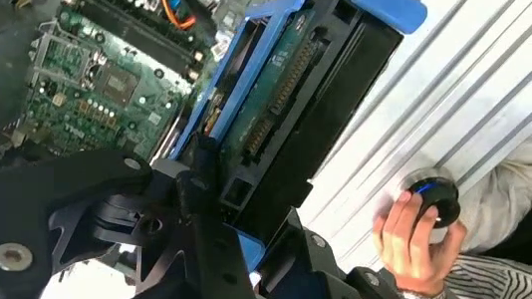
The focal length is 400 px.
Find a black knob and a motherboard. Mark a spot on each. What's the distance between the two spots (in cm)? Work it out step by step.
Black knob: at (431, 199), depth: about 47.0 cm
Motherboard: at (93, 90), depth: about 46.7 cm
Gap in the image plane: about 42.4 cm
Depth gap = 47.0 - 46.7 = 0.3 cm
Distance = sqrt(gap in the image plane^2 + depth gap^2) = sqrt(42.4^2 + 0.3^2) = 42.4 cm
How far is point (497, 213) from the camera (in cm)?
71.4
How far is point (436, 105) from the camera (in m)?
0.457
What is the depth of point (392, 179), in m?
0.511
